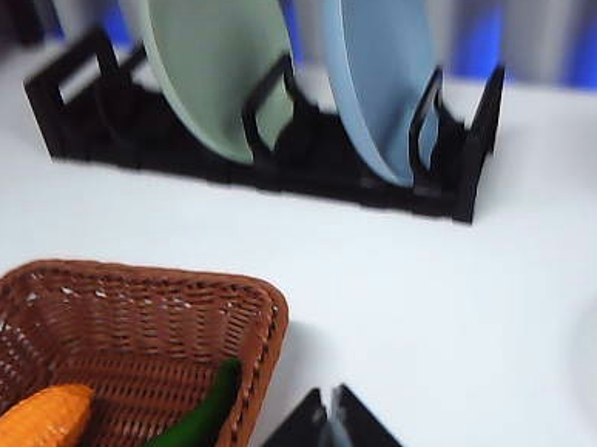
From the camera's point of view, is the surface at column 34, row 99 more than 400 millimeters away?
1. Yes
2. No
1.
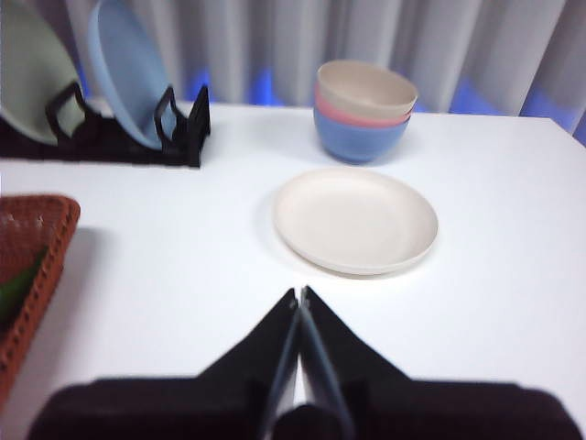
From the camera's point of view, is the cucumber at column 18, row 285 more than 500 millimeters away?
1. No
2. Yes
1.
